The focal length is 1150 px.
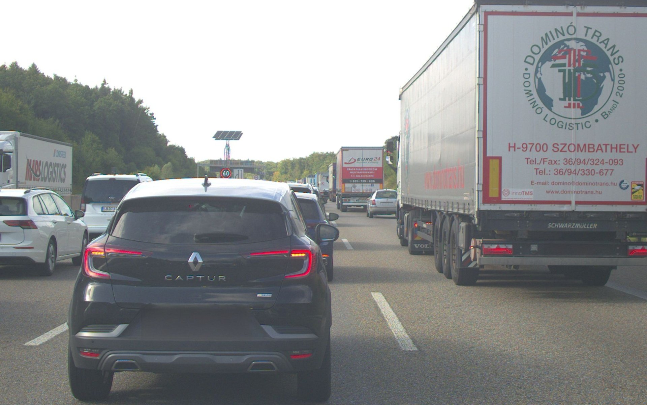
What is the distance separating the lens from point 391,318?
44.5ft

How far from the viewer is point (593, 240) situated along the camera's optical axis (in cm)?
1746

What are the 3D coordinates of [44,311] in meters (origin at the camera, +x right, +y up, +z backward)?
(-3.32, -1.34, -13.86)

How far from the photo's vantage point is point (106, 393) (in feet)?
24.9

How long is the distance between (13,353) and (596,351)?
5.38 meters

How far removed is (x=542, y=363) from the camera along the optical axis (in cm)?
1002

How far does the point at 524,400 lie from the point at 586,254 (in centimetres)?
725

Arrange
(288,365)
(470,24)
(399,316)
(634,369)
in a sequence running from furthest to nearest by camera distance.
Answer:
(470,24) → (399,316) → (634,369) → (288,365)

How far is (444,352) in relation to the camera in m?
10.6

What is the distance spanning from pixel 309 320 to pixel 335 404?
2.41ft

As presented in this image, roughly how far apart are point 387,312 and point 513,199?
2312mm

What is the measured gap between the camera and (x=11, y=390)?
27.8ft

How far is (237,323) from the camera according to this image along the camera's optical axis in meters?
7.36

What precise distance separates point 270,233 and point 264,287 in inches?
20.7

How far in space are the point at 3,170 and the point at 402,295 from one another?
4404cm

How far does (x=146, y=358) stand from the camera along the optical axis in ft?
23.6

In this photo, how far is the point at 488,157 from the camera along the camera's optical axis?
14839mm

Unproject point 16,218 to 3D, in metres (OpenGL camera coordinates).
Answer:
(-4.85, -0.31, -18.36)

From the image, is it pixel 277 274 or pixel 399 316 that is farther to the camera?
pixel 399 316

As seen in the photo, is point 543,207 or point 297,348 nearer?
point 297,348

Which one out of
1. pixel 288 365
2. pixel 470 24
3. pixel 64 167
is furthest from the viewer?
pixel 64 167

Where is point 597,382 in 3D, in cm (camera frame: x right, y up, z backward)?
(218, -144, -908)

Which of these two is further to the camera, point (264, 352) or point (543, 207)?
point (543, 207)
